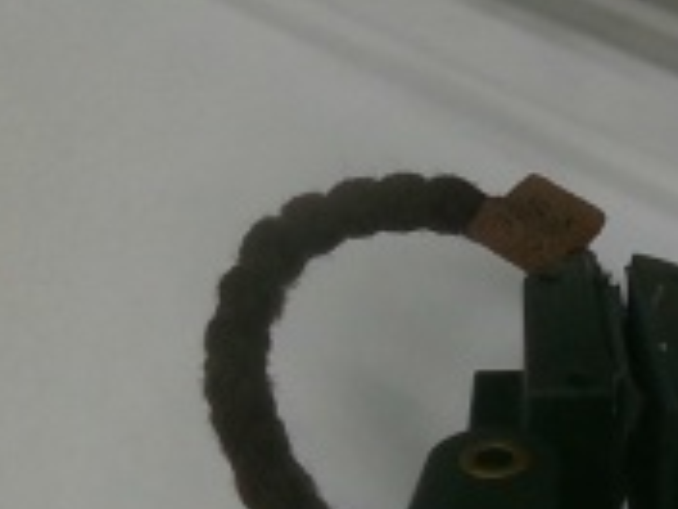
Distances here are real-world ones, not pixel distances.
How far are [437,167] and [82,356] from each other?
9.0cm

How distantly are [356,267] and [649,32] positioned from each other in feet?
0.332

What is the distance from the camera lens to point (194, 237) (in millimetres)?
209

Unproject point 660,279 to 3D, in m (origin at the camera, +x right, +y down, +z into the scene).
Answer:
(0.039, 0.003, 0.097)

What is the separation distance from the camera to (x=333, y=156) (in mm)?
213

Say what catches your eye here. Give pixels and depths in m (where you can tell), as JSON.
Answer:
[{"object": "small brown tag", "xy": [537, 221], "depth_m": 0.123}, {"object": "dark braided hair band", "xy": [256, 329]}]

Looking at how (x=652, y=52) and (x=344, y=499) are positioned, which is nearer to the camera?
(x=344, y=499)

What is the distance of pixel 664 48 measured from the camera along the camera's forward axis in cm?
21.0

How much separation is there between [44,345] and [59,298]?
0.011 metres

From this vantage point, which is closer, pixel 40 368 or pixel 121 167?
pixel 40 368

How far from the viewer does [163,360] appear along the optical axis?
19.3cm

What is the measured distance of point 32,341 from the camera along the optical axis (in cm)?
20.3

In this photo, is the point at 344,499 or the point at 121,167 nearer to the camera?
the point at 344,499

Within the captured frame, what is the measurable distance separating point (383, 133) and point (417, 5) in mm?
45

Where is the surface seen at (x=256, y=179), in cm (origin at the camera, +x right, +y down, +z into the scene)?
(-1.9, -1.8, 21.4)

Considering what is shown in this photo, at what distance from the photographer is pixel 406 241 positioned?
0.196 m

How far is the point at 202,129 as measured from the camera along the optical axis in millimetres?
226

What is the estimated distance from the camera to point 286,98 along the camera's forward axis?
8.87 inches
